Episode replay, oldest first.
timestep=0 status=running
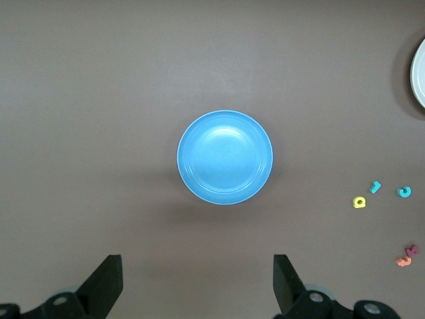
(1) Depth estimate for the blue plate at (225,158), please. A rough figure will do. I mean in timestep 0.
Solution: Roughly 22in
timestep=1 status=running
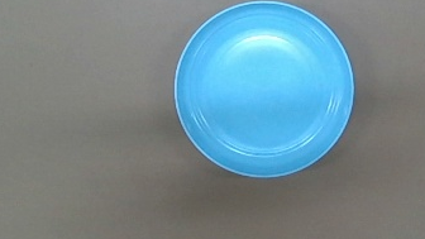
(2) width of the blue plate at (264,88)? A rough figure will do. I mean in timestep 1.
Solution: Roughly 8in
